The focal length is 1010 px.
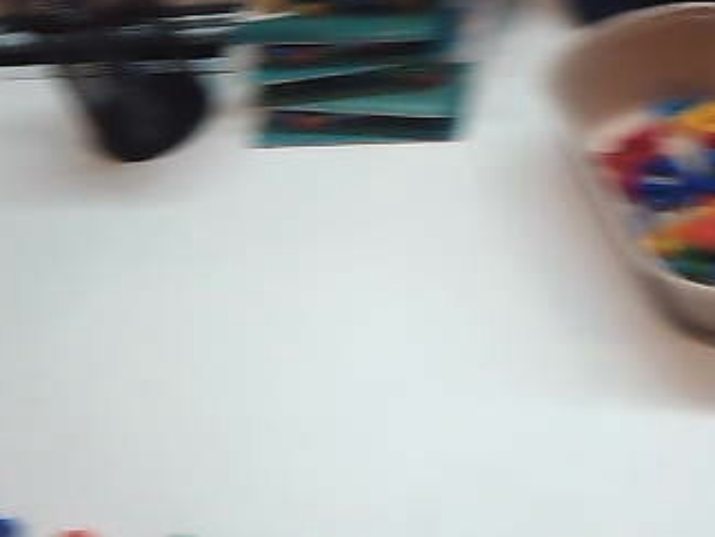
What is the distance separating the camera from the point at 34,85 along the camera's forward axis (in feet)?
2.307

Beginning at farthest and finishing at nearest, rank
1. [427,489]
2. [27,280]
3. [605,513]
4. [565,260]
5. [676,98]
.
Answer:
[27,280] > [676,98] > [565,260] > [427,489] > [605,513]

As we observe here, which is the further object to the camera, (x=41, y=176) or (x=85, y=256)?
(x=41, y=176)

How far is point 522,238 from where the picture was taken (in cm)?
49.5

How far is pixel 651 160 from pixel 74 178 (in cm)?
34.1

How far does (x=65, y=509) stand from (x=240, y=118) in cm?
26.4

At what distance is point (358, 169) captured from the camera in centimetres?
56.0

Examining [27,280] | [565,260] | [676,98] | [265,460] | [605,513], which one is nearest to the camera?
[605,513]

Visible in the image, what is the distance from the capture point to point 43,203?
0.611 m

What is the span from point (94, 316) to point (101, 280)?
2.5 cm

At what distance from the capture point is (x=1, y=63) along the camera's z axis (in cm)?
73.7

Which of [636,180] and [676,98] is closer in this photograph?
[636,180]

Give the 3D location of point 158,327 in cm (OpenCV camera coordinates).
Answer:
(-10.1, 3.0, 51.7)

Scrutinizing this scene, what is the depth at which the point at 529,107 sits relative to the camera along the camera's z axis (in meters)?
0.560

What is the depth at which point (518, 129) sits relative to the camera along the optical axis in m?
0.549

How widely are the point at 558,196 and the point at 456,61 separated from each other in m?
0.114

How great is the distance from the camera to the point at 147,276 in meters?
0.544

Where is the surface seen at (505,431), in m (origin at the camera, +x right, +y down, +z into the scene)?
(0.062, 0.069, 0.423)

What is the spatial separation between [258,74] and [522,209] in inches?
7.50

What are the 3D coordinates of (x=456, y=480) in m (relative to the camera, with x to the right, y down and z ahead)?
(0.041, 0.087, 0.415)

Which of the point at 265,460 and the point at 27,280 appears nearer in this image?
the point at 265,460

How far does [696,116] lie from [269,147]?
238 mm

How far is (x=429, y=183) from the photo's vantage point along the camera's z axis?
1.765ft
